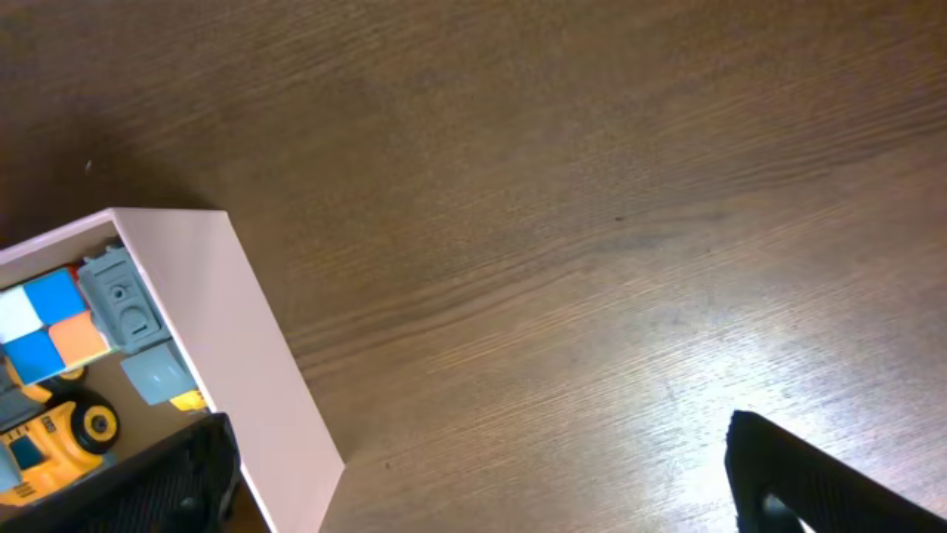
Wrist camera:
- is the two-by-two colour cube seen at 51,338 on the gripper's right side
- No.
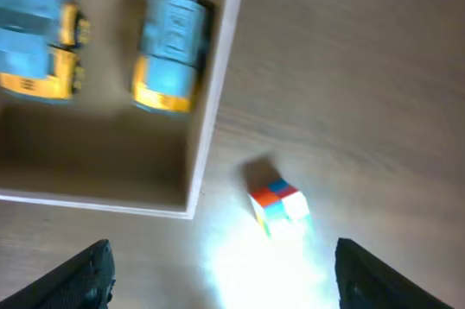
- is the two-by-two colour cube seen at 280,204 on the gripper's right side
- Yes.
